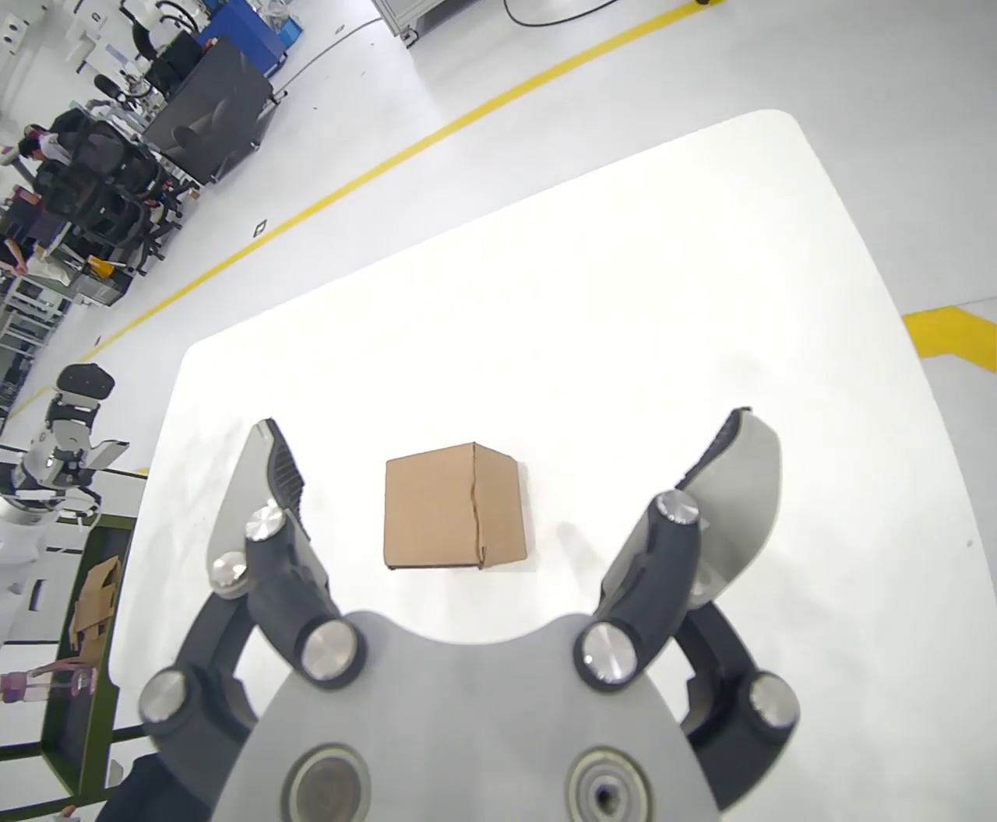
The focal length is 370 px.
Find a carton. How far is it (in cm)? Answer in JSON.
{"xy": [452, 514], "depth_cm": 26.0}
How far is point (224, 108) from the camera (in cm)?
238.2
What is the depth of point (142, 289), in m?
3.006
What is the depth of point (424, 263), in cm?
49.5
